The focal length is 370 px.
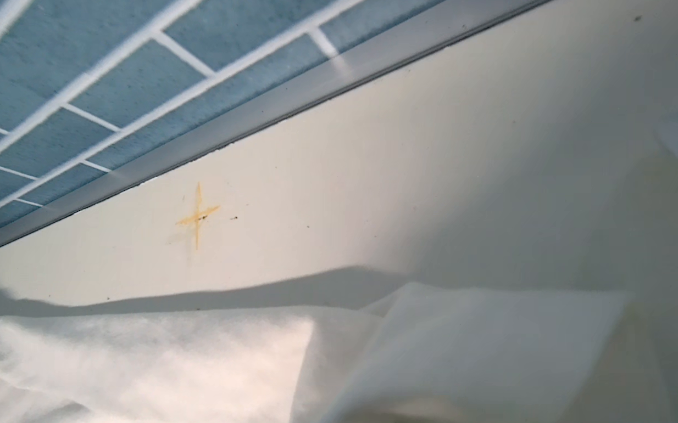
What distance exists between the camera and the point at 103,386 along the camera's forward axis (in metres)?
0.179

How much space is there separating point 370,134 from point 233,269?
8.7 centimetres

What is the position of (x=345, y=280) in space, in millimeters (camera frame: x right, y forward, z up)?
(2, 144, -26)

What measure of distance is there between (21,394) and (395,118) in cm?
31.3

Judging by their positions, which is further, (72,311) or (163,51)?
(72,311)

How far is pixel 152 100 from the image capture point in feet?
0.739

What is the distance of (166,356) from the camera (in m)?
0.161

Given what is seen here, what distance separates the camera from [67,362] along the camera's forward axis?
0.199m

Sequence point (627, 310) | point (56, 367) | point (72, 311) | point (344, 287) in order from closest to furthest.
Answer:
point (627, 310) < point (344, 287) < point (56, 367) < point (72, 311)

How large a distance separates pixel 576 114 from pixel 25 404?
1.166 feet

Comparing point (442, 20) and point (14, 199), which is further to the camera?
point (14, 199)

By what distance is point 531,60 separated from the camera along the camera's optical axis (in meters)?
0.133

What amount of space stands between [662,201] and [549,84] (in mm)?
46

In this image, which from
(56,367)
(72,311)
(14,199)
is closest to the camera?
(56,367)

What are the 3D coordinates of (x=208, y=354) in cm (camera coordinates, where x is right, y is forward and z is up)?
(-5.5, 15.0, -5.7)

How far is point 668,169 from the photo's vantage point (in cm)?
10.6

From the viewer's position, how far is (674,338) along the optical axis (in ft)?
0.311

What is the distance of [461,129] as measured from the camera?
0.453 feet

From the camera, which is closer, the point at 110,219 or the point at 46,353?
the point at 46,353

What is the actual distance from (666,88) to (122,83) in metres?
0.240

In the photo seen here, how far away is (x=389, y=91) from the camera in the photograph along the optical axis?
0.158m

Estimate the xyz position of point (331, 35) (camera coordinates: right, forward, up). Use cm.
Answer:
(-0.4, 19.2, 8.2)
